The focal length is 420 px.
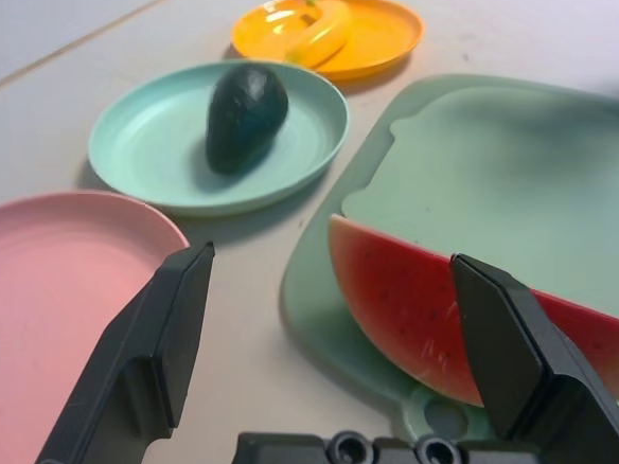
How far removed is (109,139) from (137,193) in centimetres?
7.1

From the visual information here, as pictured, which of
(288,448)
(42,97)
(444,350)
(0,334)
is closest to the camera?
(288,448)

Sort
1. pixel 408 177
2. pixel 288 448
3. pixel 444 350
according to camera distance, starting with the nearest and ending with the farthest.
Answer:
pixel 288 448 → pixel 444 350 → pixel 408 177

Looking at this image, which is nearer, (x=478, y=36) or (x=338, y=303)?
(x=338, y=303)

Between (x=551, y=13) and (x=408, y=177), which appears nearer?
(x=408, y=177)

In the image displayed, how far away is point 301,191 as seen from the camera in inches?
11.96

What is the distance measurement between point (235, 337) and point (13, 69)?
454mm

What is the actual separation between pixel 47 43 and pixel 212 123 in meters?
0.36

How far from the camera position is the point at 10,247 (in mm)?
257

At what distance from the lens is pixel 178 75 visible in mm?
383

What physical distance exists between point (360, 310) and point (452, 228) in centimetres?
11.3

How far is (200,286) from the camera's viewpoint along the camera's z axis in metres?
0.11

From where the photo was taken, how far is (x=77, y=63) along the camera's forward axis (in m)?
0.47

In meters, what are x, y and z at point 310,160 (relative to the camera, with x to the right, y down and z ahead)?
(0.000, -0.054, 0.320)

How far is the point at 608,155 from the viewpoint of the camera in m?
0.31

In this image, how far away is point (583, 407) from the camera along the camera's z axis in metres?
0.07

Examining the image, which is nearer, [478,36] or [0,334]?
[0,334]

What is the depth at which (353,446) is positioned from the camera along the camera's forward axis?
0.200ft

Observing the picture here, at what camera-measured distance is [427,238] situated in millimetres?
264

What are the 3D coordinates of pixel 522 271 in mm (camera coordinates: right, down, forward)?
(122, 23, 244)

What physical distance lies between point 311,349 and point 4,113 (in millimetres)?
396

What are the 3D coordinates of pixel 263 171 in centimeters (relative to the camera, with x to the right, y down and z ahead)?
(-3.5, -4.6, 31.5)

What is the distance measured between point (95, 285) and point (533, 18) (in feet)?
1.73
